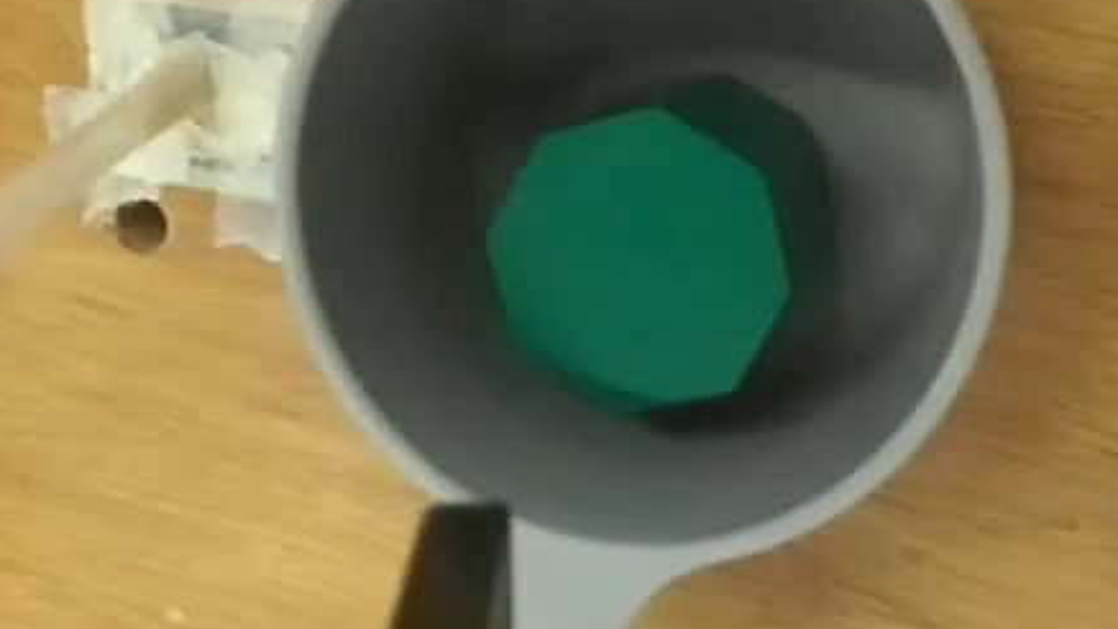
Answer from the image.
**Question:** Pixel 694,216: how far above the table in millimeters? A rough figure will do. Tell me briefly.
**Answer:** Measured up from the table, pixel 694,216 is at 42 millimeters.

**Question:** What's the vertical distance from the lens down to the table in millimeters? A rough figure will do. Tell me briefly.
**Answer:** The camera is 262 millimeters above the table.

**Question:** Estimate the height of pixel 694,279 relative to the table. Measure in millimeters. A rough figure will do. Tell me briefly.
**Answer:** Measured up from the table, pixel 694,279 is at 42 millimeters.

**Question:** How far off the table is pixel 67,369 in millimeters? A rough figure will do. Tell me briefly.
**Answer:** Measured up from the table, pixel 67,369 is at 0 millimeters.

